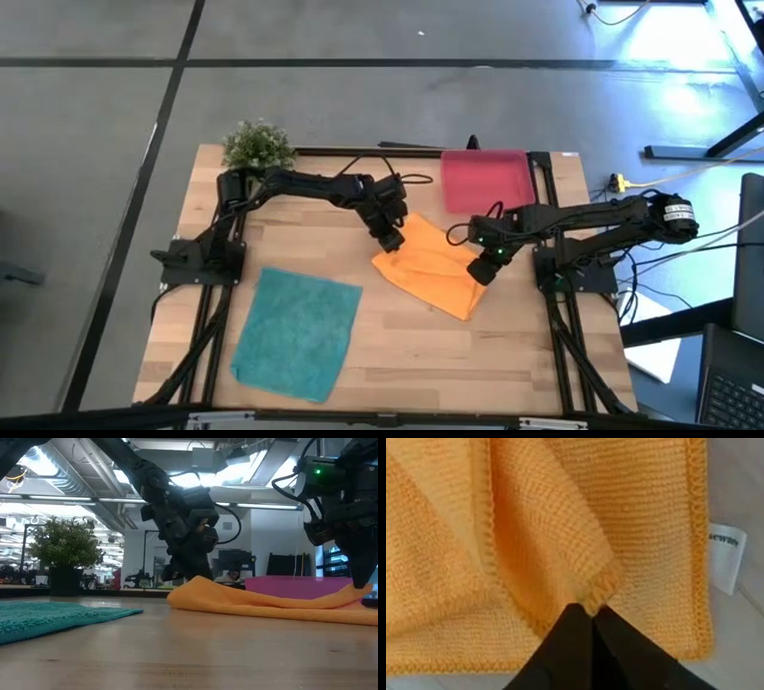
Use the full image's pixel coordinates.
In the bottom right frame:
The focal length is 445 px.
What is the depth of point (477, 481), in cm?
12.6
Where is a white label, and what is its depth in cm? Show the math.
Location: (726, 559)
Edges: (718, 588), (729, 526)
Size in pixels = sqrt((729 - 718)^2 + (588 - 526)^2) = 63 px
Actual size ≈ 2.1 cm
Depth = focal length * actual size / size in pixels = 445 * 2.1 / 63 = 14.8 cm
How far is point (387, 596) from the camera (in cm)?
16.3
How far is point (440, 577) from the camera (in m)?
0.16
